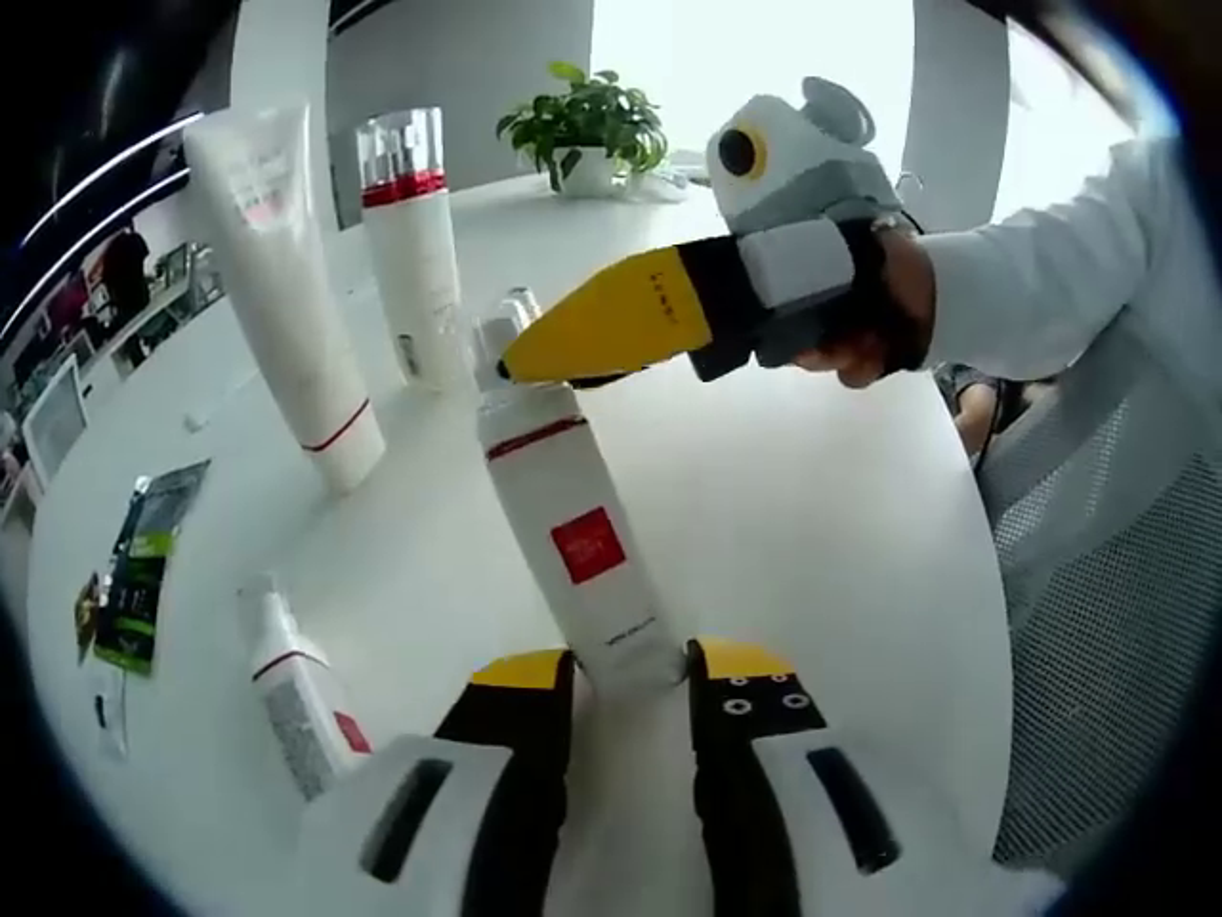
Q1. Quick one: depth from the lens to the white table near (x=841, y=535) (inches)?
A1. I'd say 6.4 inches.

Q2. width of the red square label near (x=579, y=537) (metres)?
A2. roughly 0.015 metres

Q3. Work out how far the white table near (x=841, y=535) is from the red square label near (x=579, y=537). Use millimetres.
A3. The distance is about 131 millimetres.

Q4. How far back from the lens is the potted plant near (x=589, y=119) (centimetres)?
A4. Depth: 62.5 centimetres.

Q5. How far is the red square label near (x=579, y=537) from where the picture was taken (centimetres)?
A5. Depth: 9.7 centimetres.

